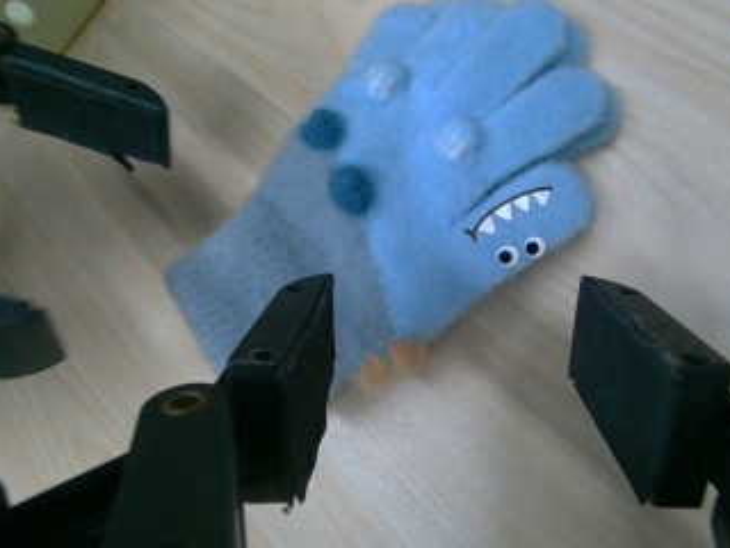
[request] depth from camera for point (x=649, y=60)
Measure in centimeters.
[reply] 13.3 centimeters
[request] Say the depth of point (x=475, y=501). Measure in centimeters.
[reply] 13.2 centimeters
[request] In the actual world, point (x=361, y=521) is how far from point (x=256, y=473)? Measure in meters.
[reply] 0.086 meters
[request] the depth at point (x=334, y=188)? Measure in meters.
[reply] 0.134 meters
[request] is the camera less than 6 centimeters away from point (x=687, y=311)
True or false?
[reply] False
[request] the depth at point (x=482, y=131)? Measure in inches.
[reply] 5.2 inches
